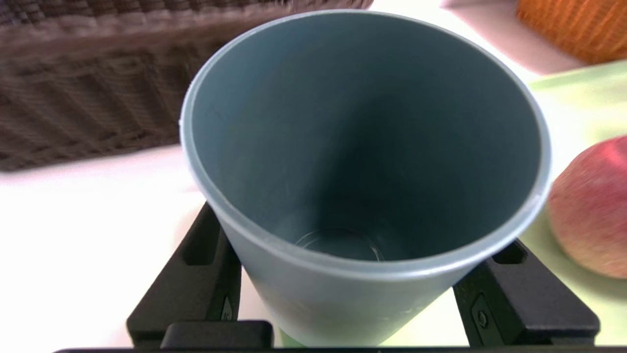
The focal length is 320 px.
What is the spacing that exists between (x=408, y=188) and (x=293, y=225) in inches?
2.40

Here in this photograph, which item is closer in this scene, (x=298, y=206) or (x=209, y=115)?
(x=209, y=115)

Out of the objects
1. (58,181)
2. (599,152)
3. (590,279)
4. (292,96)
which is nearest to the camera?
(292,96)

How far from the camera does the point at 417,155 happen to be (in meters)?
0.114

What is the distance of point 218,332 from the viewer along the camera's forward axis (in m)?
0.062

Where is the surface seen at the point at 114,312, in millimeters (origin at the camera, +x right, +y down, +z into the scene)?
(-102, 69, 161)

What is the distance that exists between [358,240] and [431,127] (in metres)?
0.083

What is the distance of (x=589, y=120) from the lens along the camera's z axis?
0.800 feet

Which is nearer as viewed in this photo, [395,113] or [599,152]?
[395,113]

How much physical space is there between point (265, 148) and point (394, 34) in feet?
0.179

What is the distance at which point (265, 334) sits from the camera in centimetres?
6.3

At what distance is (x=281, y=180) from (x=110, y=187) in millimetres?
151

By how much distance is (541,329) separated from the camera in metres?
0.067

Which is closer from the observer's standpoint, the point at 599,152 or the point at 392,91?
the point at 392,91

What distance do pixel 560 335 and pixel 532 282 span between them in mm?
13

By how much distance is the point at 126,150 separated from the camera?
8.83 inches

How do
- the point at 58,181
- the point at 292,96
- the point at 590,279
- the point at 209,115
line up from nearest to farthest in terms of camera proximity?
the point at 209,115
the point at 292,96
the point at 590,279
the point at 58,181

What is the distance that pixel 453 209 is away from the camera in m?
0.100

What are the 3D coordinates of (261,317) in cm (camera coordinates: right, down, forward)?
(-2.6, 7.0, 15.8)

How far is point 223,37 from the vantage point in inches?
6.16

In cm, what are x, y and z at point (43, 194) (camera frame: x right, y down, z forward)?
(-18.2, 1.1, 21.0)

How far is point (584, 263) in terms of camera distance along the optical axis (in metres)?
0.155

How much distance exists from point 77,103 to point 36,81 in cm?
2.1
